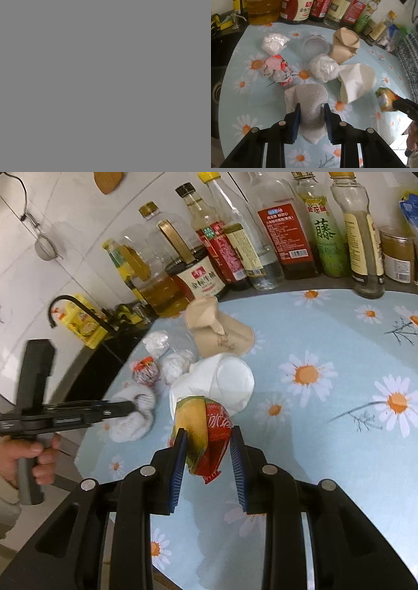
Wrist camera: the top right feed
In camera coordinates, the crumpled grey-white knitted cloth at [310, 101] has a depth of 4.4 inches.
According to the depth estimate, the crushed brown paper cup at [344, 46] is 6.9 inches from the camera.
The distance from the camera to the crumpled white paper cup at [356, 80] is 6.7 inches.
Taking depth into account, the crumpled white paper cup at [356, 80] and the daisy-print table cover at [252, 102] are 7.9 inches apart.
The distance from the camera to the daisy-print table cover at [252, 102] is 5.4 inches.
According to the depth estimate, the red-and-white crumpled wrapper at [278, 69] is 5.2 inches from the camera.
